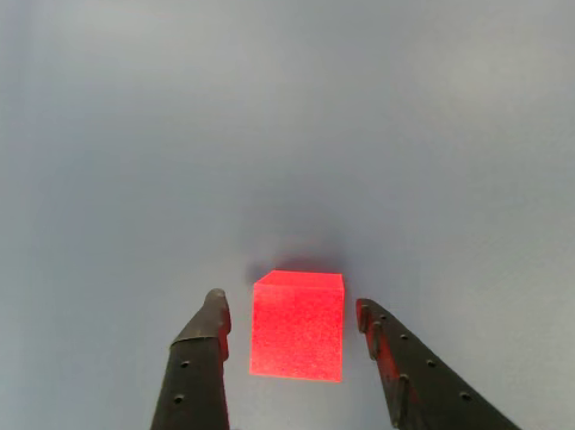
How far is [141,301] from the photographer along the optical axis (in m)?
0.167

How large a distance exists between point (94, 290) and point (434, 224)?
0.188 meters

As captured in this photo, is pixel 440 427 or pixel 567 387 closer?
pixel 440 427

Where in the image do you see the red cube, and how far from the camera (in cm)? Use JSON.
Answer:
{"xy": [298, 330], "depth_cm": 11.9}

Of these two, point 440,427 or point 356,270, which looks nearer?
point 440,427

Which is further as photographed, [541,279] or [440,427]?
[541,279]

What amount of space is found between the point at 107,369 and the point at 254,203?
12.3cm

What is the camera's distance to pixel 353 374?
153 mm

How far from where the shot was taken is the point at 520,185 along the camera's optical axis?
0.477 feet

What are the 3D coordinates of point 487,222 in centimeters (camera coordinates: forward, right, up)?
(14.9, 10.5, -0.4)

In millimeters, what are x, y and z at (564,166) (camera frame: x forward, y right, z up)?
(142, 143, 25)

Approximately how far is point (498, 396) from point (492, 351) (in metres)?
0.024

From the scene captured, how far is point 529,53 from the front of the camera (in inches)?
5.54

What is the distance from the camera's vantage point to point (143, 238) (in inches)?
6.56

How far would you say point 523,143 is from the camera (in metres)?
0.143

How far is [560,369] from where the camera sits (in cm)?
14.7

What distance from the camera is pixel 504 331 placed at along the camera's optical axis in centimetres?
15.0

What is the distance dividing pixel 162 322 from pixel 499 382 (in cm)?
18.5
